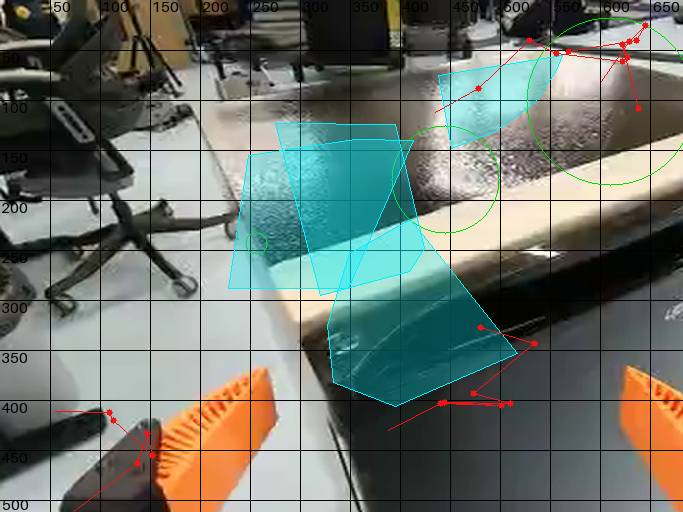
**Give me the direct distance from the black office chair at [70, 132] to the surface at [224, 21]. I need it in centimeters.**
roughly 390.3 cm

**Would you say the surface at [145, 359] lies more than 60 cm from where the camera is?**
yes

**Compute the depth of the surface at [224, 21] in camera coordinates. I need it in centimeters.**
473.5 cm, roughly.

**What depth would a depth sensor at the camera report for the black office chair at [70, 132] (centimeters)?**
About 134.7 cm.

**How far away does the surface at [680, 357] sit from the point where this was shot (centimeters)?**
It's roughly 26.4 cm from the lens.

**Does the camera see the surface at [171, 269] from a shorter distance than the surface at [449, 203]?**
no

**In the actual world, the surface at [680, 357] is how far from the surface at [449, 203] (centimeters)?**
My estimate is 19.9 cm.

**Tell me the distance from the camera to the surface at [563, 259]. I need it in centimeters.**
Around 20.7 cm.

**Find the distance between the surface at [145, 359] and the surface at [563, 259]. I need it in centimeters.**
It comes to 136.0 cm.

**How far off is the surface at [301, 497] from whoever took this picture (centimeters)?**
The camera is 92.1 cm from the surface at [301, 497].

